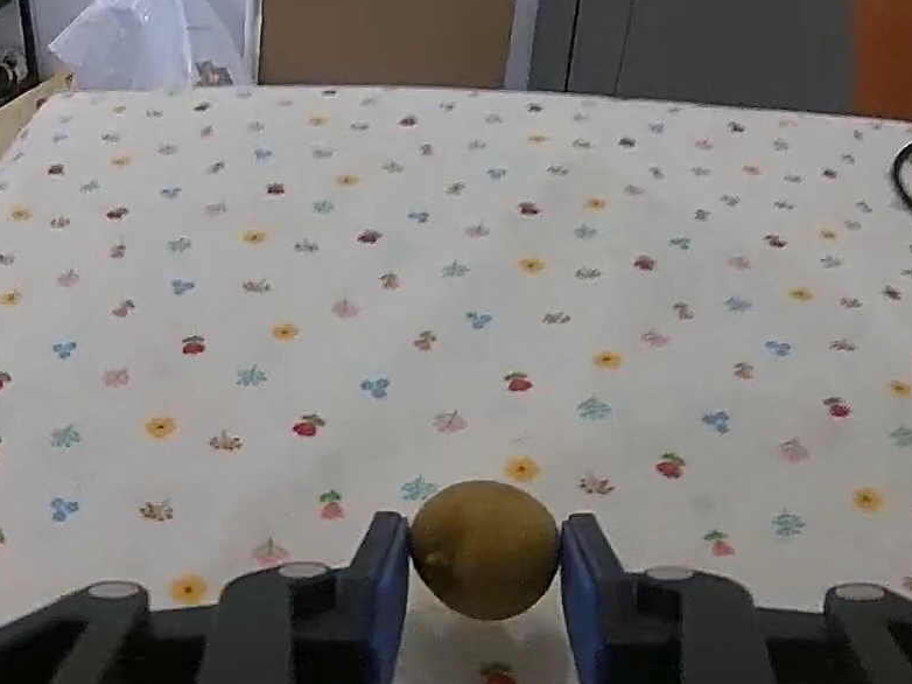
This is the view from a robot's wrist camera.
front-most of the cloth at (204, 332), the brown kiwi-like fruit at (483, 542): the brown kiwi-like fruit
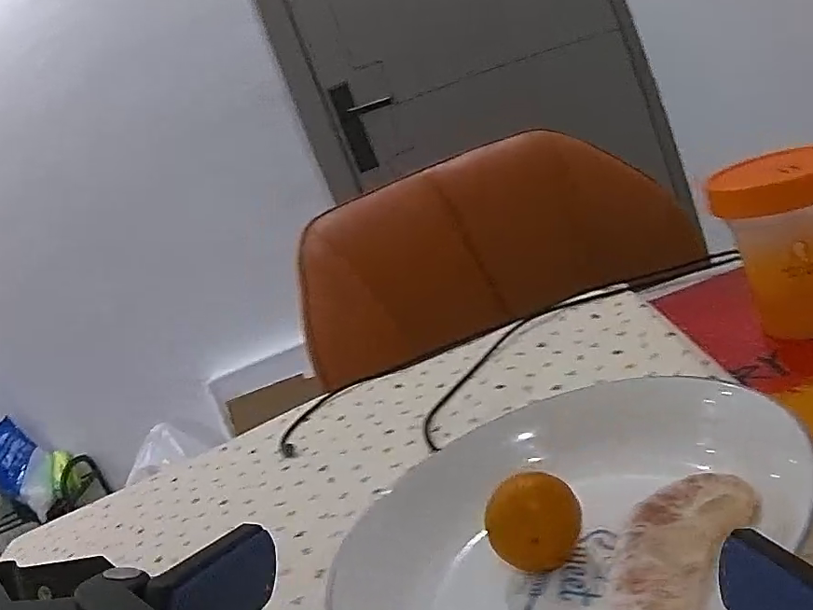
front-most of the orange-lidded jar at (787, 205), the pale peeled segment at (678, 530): the pale peeled segment
